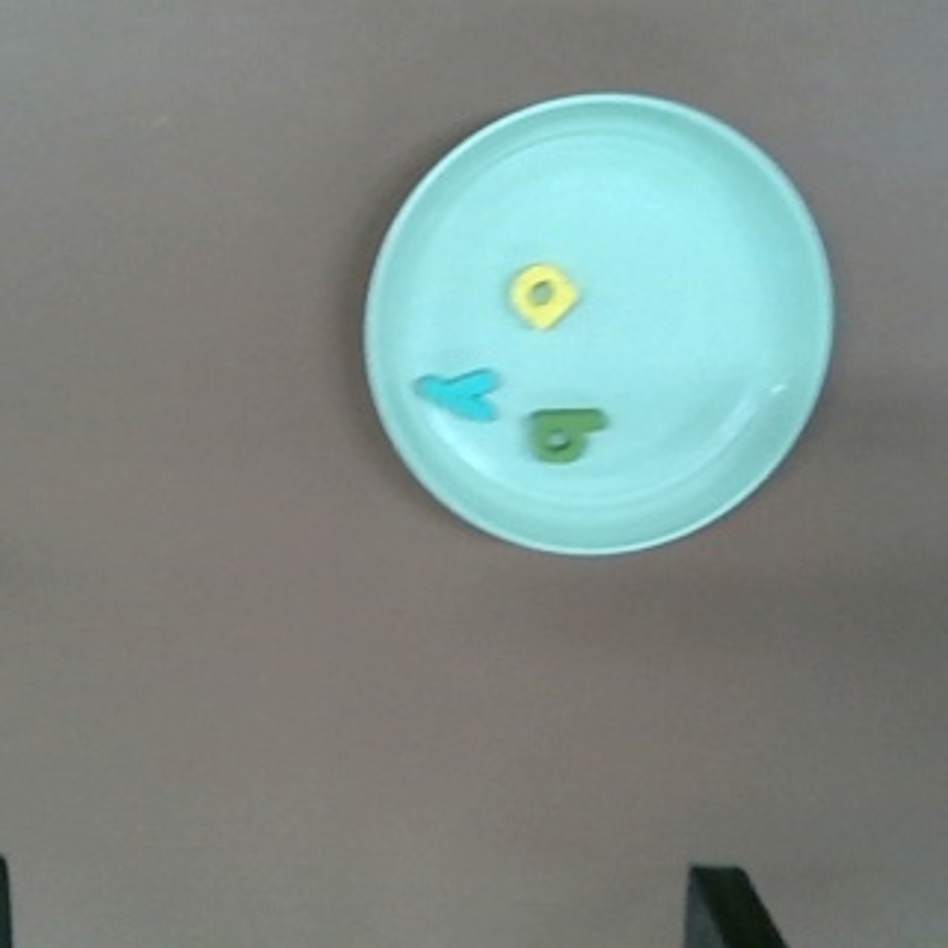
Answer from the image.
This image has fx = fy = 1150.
For the blue plate located at (599, 303), the width is 19.8cm.
In this image, the depth of the blue plate located at (599, 303) is roughly 50.6cm.
